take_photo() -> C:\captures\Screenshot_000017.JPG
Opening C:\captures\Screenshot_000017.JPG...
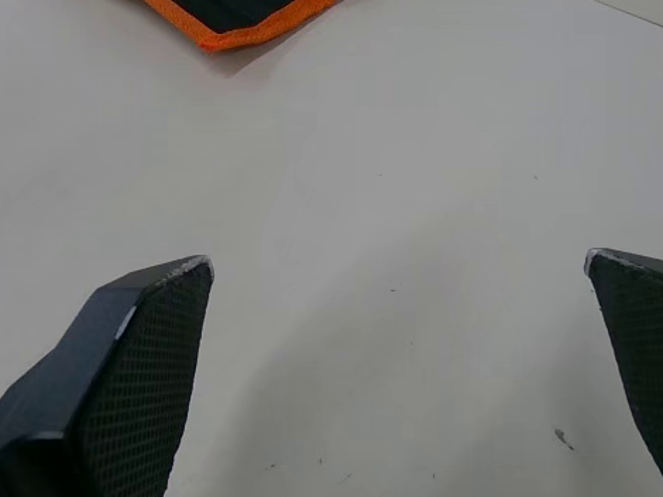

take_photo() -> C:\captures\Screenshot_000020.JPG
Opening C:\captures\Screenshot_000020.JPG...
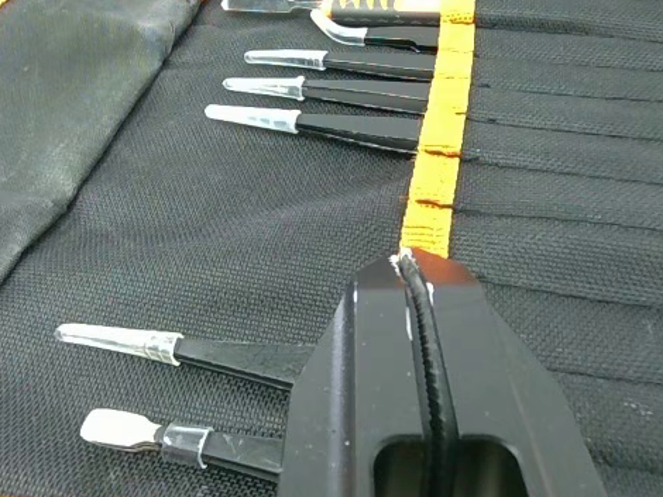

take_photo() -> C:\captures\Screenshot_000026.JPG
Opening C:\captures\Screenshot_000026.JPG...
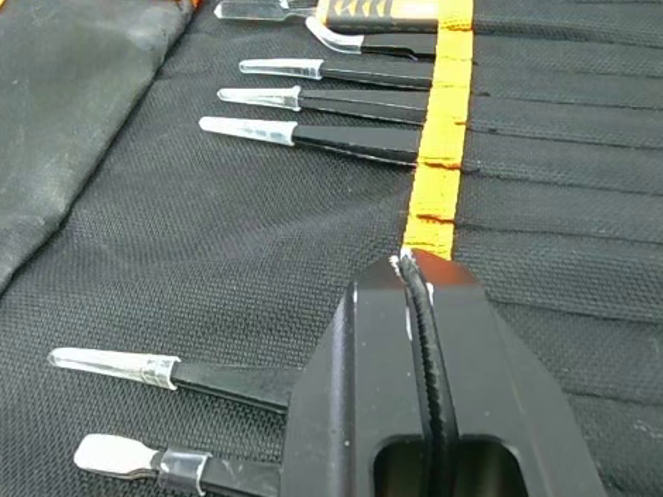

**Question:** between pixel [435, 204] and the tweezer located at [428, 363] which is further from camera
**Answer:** Pixel [435, 204]

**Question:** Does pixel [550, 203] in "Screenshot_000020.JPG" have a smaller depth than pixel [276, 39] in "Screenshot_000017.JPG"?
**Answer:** Yep

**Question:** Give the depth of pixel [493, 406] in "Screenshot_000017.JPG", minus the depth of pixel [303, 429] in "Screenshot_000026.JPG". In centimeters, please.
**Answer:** 6.8 centimetres

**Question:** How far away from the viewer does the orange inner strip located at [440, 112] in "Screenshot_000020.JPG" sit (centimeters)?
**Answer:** Approximately 13.5 centimetres

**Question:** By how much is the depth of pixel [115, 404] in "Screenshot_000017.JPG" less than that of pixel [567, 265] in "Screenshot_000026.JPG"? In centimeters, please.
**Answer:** 4.2 centimetres

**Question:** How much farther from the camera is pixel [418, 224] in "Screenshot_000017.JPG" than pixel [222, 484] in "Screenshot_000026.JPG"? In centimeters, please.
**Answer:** 7.4 centimetres

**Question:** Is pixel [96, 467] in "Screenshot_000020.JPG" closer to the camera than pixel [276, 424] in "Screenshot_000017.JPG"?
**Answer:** Yep

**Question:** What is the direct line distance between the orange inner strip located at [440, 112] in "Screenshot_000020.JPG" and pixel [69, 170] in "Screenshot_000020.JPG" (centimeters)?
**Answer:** Approximately 9.4 centimetres

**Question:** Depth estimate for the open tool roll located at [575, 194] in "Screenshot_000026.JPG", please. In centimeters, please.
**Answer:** Approximately 11.6 centimetres

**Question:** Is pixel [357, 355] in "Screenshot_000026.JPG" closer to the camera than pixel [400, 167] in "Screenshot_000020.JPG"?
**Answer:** Yep

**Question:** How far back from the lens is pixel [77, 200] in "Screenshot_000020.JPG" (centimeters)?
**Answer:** Approximately 13.7 centimetres

